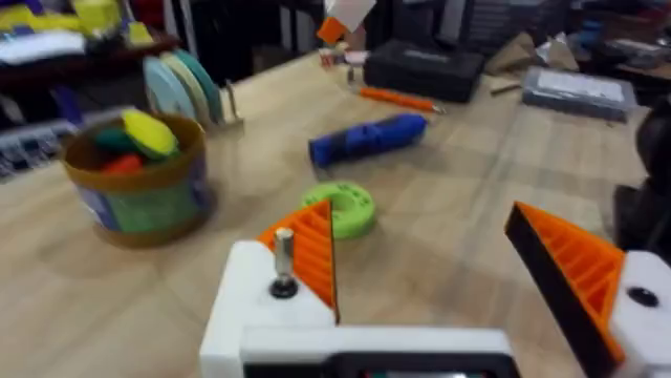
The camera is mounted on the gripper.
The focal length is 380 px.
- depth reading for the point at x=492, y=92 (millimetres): 818
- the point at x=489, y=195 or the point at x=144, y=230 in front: point at x=144, y=230
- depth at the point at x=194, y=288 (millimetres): 371
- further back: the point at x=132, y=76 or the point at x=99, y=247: point at x=132, y=76
